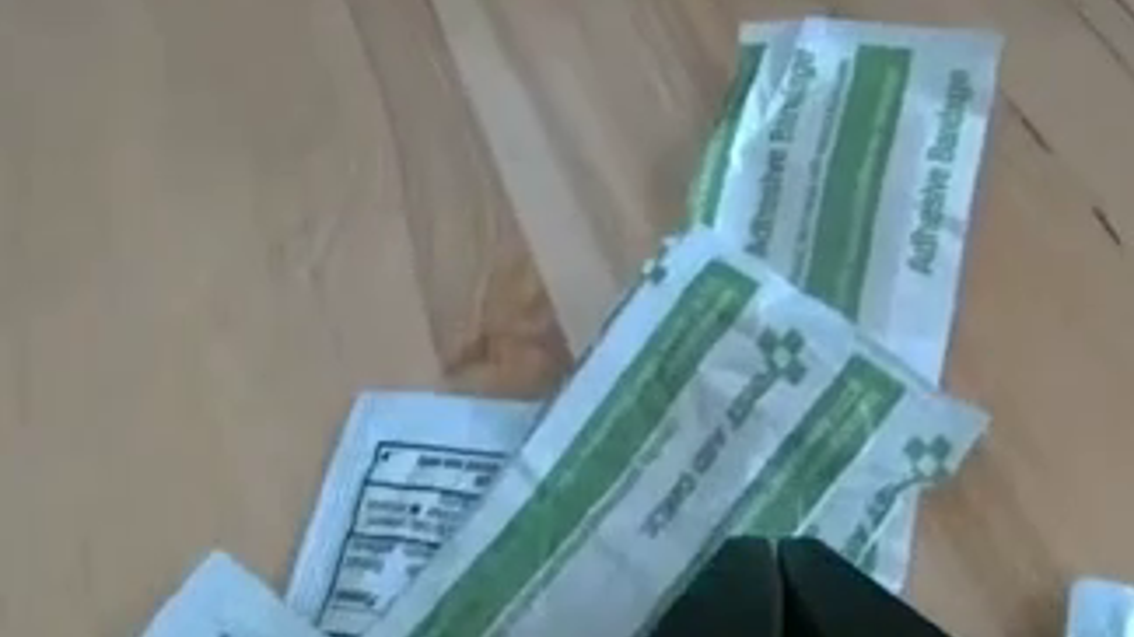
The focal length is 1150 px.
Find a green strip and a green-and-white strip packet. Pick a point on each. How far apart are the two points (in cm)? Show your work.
Green strip: pixel (880, 64), depth: about 15.0 cm
Green-and-white strip packet: pixel (834, 190), depth: about 14.2 cm
Offset across the image: about 1.9 cm
Depth offset = 15.0 - 14.2 = 0.8 cm
Total distance = sqrt(offset across the image^2 + depth offset^2) = sqrt(1.9^2 + 0.8^2) = 2.1 cm
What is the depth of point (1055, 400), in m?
0.126
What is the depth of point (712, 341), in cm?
13.4
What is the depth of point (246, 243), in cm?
15.8
